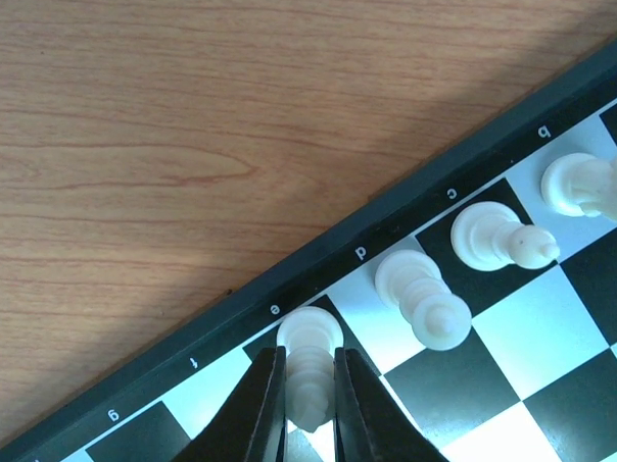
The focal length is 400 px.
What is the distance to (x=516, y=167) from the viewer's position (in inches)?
4.55

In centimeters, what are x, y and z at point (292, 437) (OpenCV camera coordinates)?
(-0.5, 6.6, 12.6)

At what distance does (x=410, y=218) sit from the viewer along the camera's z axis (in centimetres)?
11.8

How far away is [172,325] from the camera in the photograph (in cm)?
14.1

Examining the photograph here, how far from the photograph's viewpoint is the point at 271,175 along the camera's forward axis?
134 mm

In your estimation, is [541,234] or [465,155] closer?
[541,234]

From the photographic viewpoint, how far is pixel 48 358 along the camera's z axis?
0.143 metres

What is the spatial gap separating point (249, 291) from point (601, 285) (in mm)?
106

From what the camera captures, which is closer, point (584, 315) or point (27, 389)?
point (584, 315)

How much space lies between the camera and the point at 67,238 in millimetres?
138

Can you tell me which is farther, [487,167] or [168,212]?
[168,212]

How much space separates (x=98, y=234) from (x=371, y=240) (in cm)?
9.3

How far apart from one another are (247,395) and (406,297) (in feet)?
0.145

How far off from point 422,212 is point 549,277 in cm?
4.4

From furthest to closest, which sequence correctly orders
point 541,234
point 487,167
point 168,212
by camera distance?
point 168,212 > point 487,167 > point 541,234

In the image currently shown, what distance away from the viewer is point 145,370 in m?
0.125

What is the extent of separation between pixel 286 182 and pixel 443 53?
6.6cm

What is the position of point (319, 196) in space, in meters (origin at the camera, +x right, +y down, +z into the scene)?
(0.004, -0.012, 0.134)

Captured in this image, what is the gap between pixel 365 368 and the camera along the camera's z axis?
0.079 m

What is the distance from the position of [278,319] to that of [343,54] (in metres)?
0.087

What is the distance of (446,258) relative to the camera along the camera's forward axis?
4.68 inches

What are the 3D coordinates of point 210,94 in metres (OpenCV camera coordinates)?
(-0.032, -0.045, 0.131)

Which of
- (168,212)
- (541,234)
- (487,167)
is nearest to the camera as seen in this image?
(541,234)
